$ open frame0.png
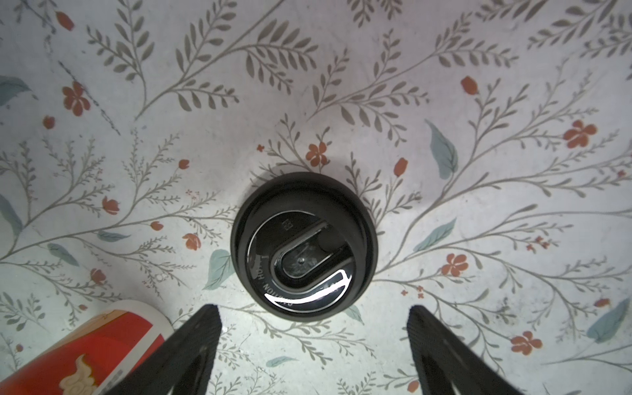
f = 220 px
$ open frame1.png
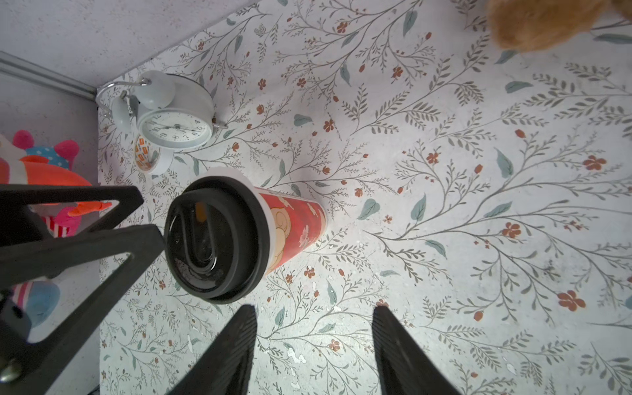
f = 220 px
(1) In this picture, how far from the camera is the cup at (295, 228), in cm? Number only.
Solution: 21
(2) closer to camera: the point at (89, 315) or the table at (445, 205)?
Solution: point at (89, 315)
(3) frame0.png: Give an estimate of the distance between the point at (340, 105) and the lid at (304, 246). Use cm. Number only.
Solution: 8
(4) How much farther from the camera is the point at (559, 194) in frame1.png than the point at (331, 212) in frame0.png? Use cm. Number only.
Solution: 11
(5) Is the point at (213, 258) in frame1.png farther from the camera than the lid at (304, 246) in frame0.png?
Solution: Yes
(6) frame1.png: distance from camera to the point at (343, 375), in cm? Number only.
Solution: 30
